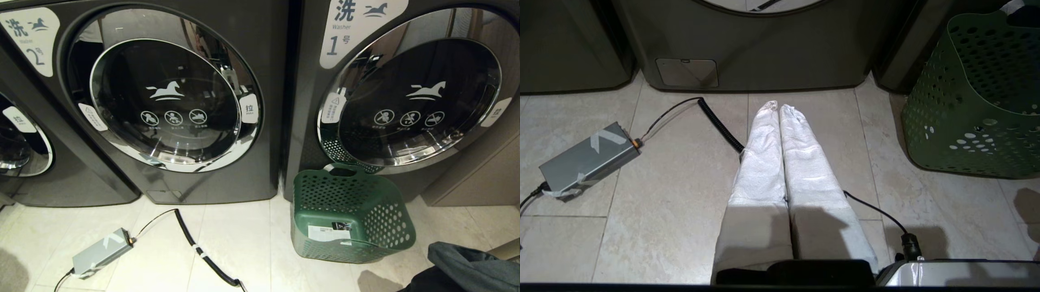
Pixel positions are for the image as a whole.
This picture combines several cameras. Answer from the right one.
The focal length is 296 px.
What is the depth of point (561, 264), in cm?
65.4
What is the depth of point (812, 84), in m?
0.869
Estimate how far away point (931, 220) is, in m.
0.708
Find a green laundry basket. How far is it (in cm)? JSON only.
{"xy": [977, 102], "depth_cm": 52.2}
